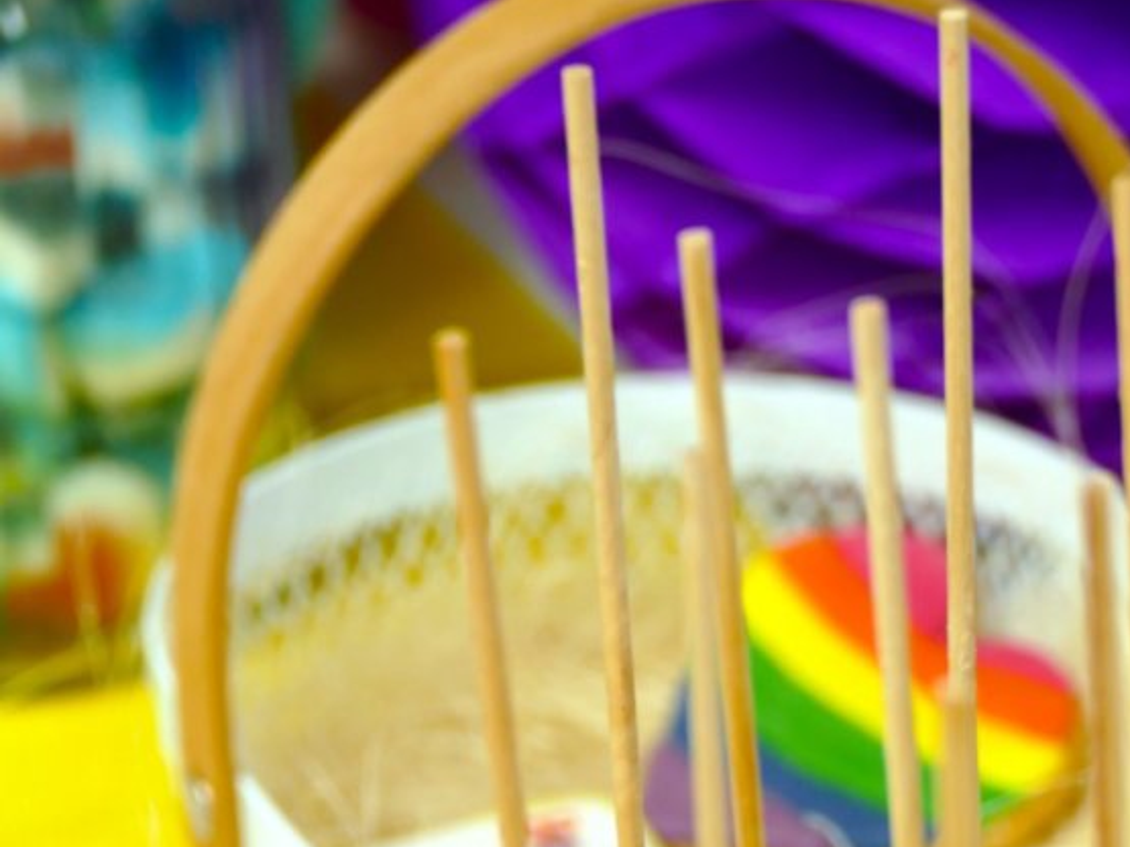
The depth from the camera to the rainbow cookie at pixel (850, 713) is 92 centimetres.
